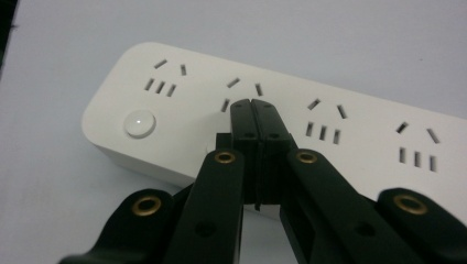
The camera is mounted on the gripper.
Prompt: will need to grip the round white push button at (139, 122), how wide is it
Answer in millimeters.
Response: 16 millimeters.

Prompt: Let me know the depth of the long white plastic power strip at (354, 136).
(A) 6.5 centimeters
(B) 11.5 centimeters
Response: B

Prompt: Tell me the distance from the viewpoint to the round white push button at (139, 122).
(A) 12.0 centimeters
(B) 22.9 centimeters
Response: A

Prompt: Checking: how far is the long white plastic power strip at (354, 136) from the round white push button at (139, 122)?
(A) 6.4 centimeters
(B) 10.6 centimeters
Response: B

